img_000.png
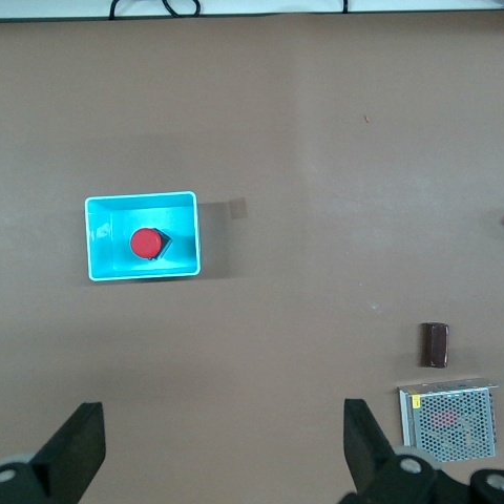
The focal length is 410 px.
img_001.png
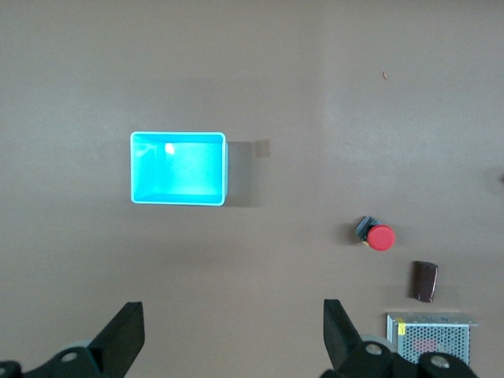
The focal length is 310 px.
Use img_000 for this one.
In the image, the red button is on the left.
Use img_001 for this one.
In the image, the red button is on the right.
